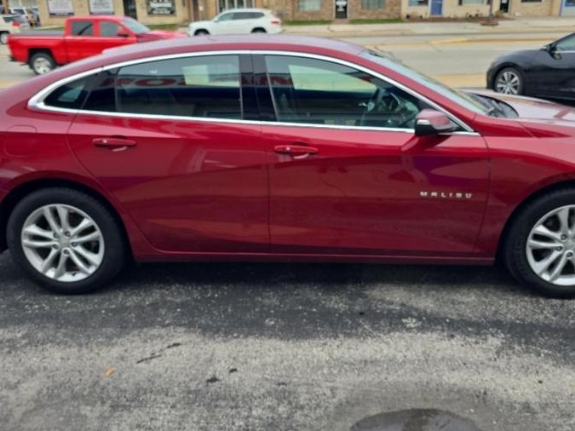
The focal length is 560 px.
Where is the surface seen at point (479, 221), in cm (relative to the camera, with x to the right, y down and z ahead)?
(115, 3, 336)

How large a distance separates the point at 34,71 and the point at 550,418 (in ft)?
57.6

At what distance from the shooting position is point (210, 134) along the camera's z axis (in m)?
3.36

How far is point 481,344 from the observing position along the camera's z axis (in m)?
3.13

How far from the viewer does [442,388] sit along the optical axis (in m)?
2.79

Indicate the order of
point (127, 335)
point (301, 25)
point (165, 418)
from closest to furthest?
point (165, 418) < point (127, 335) < point (301, 25)

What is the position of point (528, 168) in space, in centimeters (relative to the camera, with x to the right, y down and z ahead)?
(140, -27, 323)

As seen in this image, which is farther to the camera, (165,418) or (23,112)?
(23,112)

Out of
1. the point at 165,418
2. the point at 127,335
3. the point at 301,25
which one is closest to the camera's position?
the point at 165,418

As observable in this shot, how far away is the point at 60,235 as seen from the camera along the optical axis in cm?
363

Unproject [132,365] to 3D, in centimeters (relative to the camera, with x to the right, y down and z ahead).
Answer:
(-82, 79, 305)

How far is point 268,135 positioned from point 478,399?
179 centimetres

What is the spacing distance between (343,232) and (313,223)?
0.20 m

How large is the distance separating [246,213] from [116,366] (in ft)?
3.68

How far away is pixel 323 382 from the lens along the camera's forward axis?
2.86 metres

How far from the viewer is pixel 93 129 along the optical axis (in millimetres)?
3431

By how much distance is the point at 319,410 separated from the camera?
268 centimetres

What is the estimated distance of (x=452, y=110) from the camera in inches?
131

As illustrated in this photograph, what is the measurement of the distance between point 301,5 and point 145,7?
12.5 metres

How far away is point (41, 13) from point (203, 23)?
25.2 meters

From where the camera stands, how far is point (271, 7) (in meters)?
43.8

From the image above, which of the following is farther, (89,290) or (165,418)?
(89,290)
